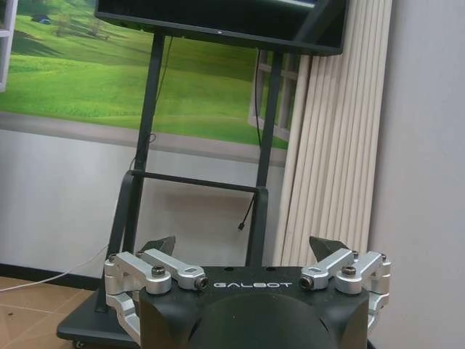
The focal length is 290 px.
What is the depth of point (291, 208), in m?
1.180
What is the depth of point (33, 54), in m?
1.340
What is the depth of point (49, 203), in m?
1.337
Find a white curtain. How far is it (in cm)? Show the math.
Pixel: (331, 131)
Edge pixels: (302, 128), (377, 137)
Size in the image = √((377 − 302)² + (137 − 128)²) = 76 px
Physical size ≈ 32.1 cm
Distance = focal length × physical size / size in the image = 290 × 32.1 / 76 = 122.5 cm
